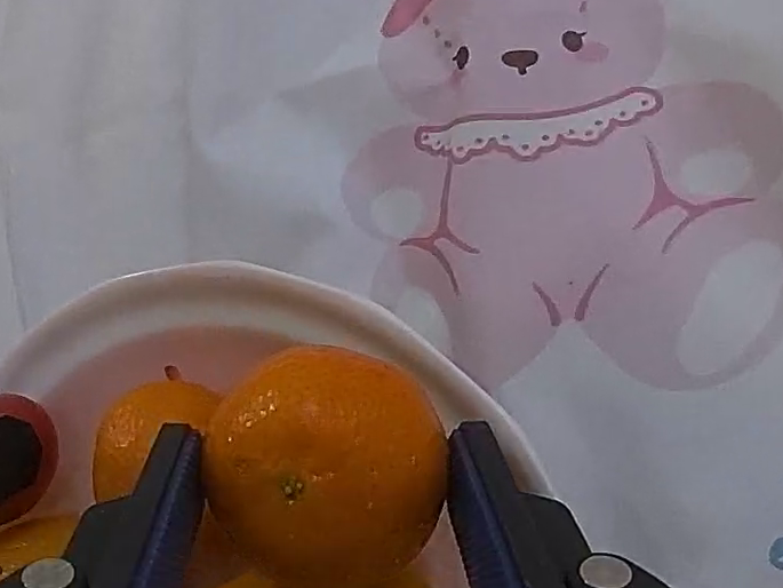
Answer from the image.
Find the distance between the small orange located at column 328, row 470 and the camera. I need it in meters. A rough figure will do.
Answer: 0.10 m
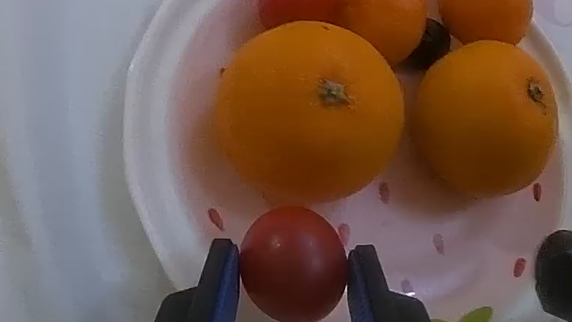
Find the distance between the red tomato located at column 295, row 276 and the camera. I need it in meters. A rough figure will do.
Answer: 0.12 m
